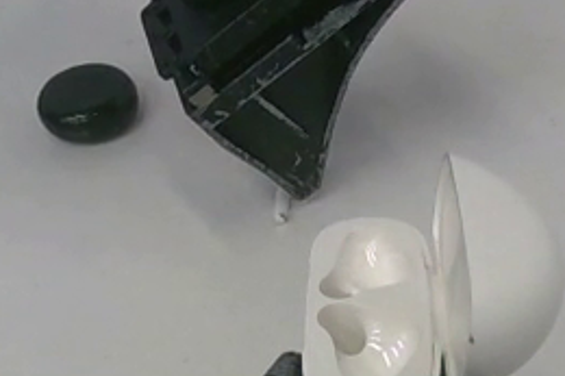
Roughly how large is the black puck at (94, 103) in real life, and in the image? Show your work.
True size ≈ 4.8 cm
Endpoints: (38, 103), (137, 103)
Apparent size = 137 - 38 = 99 px
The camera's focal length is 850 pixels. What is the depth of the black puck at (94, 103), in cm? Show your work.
Distance from the camera = focal length × true size / apparent size = 850 × 4.8 / 99 = 41.2 cm
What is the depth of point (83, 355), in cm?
33.4
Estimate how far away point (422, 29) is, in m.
0.478
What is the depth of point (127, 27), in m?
0.487
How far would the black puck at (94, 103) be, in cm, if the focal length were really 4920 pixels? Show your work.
Distance from the camera = focal length × true size / apparent size = 4920 × 4.8 / 99 = 238.5 cm
